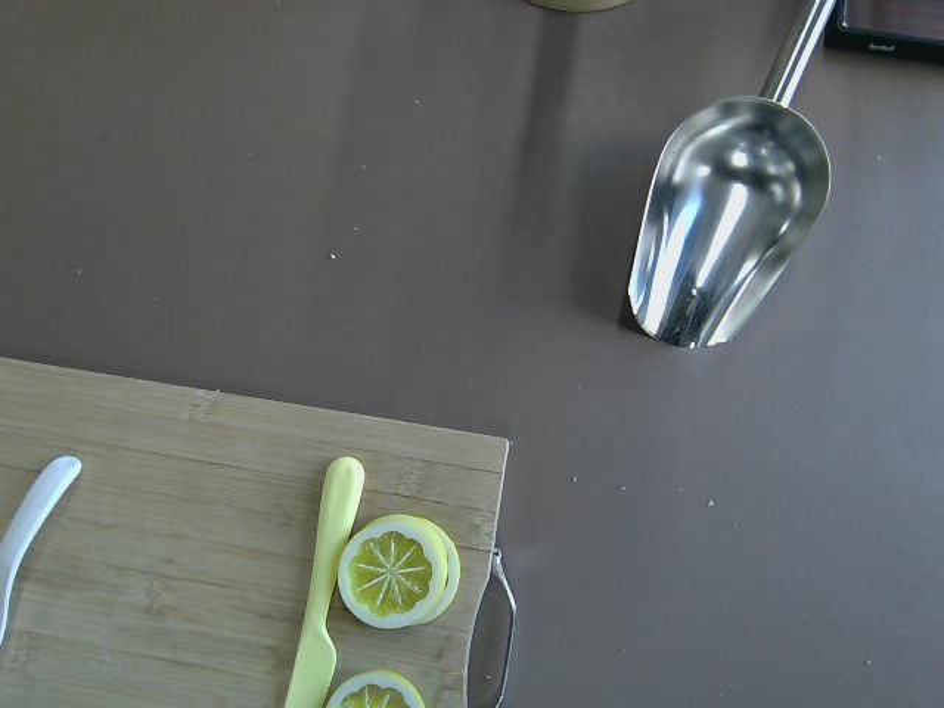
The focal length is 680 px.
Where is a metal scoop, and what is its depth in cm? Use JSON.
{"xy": [739, 191], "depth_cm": 41.4}
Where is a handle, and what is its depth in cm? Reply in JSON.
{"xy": [782, 84], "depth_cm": 39.7}
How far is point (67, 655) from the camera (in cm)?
38.9
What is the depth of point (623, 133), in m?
0.45
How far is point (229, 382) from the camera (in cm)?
42.8
